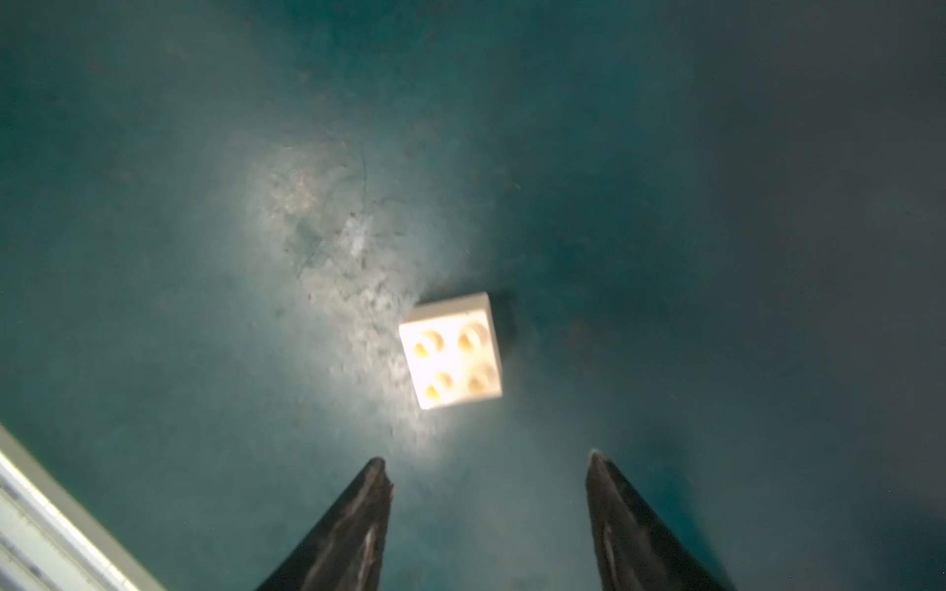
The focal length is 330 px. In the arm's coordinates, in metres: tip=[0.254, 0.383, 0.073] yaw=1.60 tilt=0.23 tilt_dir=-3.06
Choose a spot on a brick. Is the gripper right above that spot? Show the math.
Brick: pixel (451, 351)
Where the gripper would land: (480, 382)
Offset right in the picture ≈ -0.011 m
Offset up in the picture ≈ 0.022 m
Picture right, in the arm's axes = (cos(yaw), sin(yaw)) = (cos(1.60), sin(1.60)) = (-0.029, 1.000)
Picture up, in the arm's axes = (-sin(yaw), cos(yaw)) = (-1.000, -0.029)
Move = offset right * picture right + offset up * picture up = -0.011 * (-0.029, 1.000) + 0.022 * (-1.000, -0.029) = (-0.022, -0.012) m
Goal = tip + move = (0.254, 0.383) + (-0.022, -0.012) = (0.232, 0.371) m
Length of the move = sqrt((-0.022)^2 + (-0.012)^2) = 0.025 m
Lined up (within 0.02 m)? 0.025 >= 0.02, so no
